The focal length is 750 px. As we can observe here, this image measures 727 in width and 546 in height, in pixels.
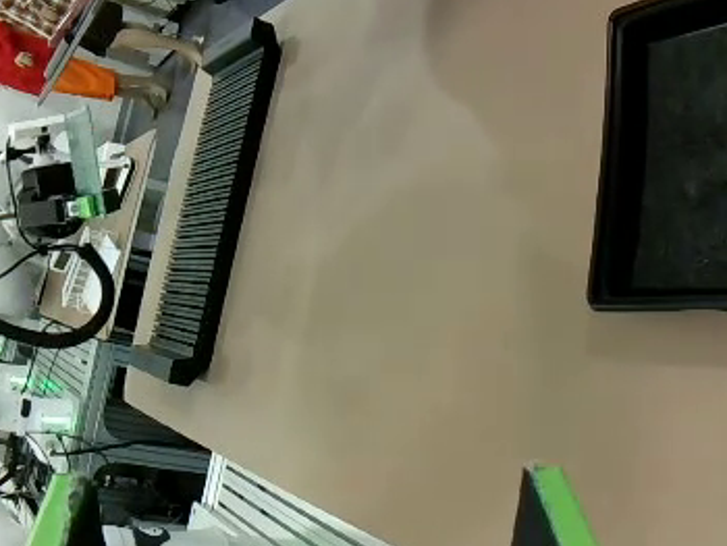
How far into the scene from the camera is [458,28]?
633 mm

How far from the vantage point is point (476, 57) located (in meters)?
0.602

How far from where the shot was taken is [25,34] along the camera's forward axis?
4228 mm

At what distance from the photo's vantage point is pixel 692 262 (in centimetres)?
37.9

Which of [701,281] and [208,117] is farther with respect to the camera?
[208,117]

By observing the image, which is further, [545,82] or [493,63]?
[493,63]

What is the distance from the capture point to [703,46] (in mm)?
399

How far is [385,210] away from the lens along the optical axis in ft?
2.181

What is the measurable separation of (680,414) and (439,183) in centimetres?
29.6

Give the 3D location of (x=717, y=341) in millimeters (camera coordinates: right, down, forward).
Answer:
(190, 36, 368)

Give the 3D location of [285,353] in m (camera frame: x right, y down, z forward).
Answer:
(-0.078, 0.082, 0.749)

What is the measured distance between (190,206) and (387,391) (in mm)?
542

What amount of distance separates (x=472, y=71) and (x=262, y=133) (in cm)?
39.4

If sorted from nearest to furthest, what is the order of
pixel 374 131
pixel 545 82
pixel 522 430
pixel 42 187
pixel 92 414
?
1. pixel 522 430
2. pixel 545 82
3. pixel 374 131
4. pixel 42 187
5. pixel 92 414

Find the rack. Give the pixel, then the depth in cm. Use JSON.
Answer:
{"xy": [208, 206], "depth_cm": 96.9}

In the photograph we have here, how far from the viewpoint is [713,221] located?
373 mm

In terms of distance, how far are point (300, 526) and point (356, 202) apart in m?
0.458

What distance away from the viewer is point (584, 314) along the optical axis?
451mm
